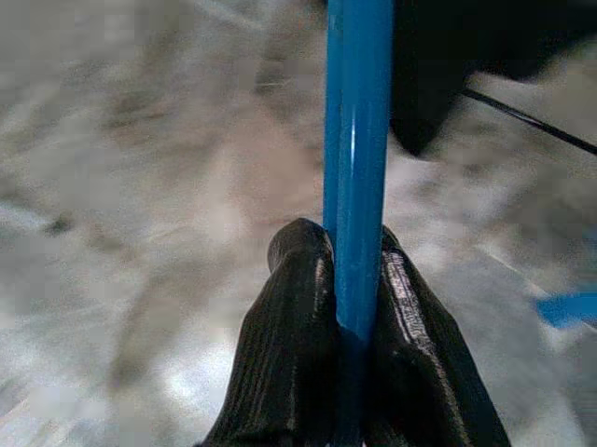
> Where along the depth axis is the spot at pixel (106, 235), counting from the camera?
0.826m from the camera.
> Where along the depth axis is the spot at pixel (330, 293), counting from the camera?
0.065m from the camera.
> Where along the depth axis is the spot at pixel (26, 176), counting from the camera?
0.868m from the camera.
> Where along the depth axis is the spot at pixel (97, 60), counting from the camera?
0.988m from the camera.
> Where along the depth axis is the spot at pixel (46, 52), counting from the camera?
0.996m from the camera.
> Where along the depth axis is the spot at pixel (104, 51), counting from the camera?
1.000m from the camera.
